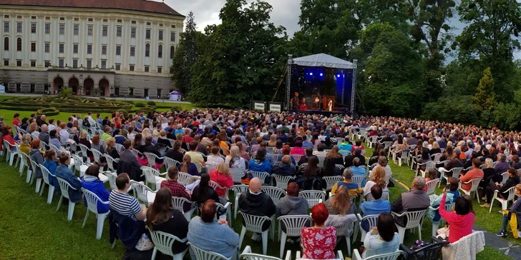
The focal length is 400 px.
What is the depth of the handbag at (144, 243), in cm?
478.1
